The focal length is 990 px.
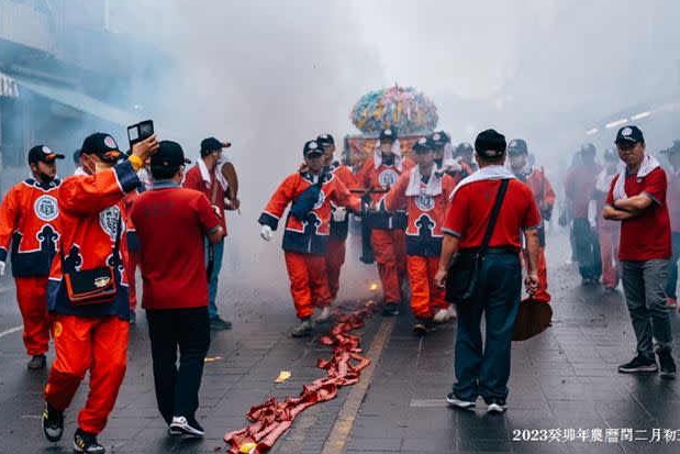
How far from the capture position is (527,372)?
7.33 metres

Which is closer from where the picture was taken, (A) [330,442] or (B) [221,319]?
(A) [330,442]

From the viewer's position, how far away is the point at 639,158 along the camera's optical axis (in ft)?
23.4

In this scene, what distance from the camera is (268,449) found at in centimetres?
527

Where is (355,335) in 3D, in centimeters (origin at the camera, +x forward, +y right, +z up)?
(908, 14, -100)

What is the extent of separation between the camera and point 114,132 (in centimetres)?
2183

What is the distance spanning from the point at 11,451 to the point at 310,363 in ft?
9.56

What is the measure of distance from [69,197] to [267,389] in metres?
2.43

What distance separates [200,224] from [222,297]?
6895mm

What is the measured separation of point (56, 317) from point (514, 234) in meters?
2.86

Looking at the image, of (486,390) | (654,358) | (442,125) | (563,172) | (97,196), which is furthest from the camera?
(442,125)

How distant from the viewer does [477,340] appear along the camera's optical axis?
20.6 ft

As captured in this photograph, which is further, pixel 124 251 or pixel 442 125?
pixel 442 125

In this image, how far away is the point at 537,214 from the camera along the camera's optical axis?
6414 millimetres

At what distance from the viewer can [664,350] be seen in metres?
7.11

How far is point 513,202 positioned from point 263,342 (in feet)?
11.3

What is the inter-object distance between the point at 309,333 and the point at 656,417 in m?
4.05

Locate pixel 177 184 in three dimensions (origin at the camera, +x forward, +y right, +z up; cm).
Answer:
(573, -95, 25)

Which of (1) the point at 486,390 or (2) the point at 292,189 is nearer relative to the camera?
(1) the point at 486,390

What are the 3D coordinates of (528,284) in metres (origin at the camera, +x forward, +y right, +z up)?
(6.32, 1.21, -0.36)

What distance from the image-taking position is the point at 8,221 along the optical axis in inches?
299

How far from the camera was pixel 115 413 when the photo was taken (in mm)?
6290

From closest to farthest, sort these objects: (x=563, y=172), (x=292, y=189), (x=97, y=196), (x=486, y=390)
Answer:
(x=97, y=196) < (x=486, y=390) < (x=292, y=189) < (x=563, y=172)
